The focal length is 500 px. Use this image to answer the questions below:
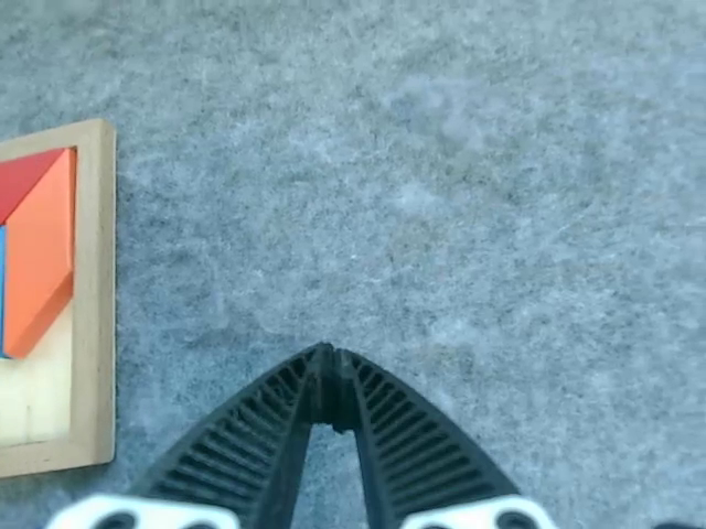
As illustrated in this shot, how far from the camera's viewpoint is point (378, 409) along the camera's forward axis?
0.336 feet

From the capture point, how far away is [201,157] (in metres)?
0.177

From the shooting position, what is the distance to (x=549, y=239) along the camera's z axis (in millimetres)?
147

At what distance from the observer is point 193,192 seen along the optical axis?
0.173 m

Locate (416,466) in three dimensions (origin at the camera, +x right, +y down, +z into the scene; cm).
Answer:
(0.9, 3.6, 8.9)

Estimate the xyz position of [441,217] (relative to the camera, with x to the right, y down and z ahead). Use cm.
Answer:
(2.4, -1.5, 15.5)

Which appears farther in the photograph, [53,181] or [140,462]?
[53,181]

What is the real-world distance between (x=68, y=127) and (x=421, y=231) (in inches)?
5.27

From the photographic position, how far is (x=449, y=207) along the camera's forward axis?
0.509 ft

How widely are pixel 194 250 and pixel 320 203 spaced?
4.5 centimetres

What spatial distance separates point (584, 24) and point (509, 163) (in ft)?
0.181

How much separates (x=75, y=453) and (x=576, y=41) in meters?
0.202

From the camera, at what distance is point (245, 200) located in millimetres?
169

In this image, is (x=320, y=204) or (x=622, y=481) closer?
(x=622, y=481)

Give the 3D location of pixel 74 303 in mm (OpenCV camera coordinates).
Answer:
(-94, 13, 161)

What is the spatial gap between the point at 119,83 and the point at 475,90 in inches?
5.36

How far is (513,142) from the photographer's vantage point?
157 mm

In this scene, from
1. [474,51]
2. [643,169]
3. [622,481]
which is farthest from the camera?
[474,51]

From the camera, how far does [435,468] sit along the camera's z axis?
88mm

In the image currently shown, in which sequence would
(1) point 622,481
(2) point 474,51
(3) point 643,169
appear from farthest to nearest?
(2) point 474,51
(3) point 643,169
(1) point 622,481

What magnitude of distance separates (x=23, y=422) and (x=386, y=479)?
13.6 cm

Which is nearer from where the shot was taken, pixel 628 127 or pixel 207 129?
pixel 628 127

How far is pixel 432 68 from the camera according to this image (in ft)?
0.557
